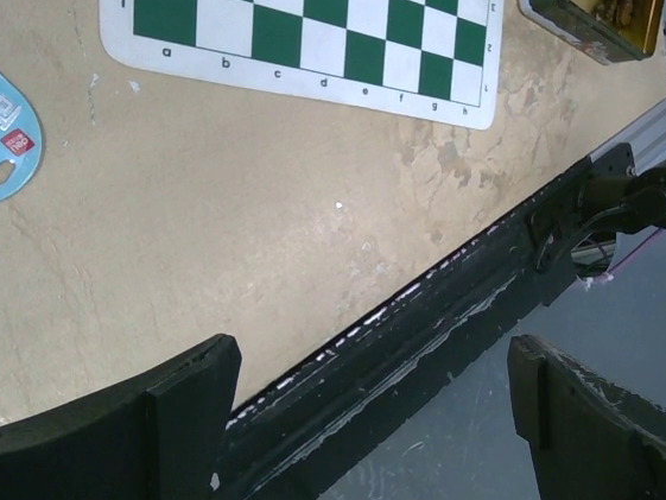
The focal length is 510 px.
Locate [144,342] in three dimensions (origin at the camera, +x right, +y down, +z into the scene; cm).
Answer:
(-12.5, 6.3, 36.4)

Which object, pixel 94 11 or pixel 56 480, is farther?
pixel 94 11

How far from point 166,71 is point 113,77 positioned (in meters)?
0.03

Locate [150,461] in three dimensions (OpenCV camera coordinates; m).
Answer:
(-0.034, 0.039, 0.100)

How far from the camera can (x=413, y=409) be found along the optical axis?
1.562 ft

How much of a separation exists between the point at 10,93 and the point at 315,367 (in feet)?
0.89

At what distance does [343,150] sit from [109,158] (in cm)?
16.6

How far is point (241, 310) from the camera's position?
393 millimetres

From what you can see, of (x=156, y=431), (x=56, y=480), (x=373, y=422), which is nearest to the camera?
(x=56, y=480)

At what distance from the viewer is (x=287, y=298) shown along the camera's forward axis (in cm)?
41.0

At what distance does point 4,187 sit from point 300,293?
7.88 inches

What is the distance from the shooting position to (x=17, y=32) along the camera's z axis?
1.017 feet

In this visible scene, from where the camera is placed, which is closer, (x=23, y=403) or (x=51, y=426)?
(x=51, y=426)

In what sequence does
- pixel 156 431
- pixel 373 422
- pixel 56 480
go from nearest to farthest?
1. pixel 56 480
2. pixel 156 431
3. pixel 373 422

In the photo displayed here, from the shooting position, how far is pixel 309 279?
0.42 m

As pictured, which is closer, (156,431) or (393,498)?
(156,431)

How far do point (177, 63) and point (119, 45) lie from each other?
34 millimetres

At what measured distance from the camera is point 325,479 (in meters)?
0.44

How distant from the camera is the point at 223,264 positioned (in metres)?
0.38

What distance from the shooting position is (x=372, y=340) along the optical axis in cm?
44.9

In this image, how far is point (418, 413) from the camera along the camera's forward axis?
0.48 metres

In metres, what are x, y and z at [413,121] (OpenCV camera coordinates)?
(0.072, -0.112, 0.443)

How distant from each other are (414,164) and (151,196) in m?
0.22
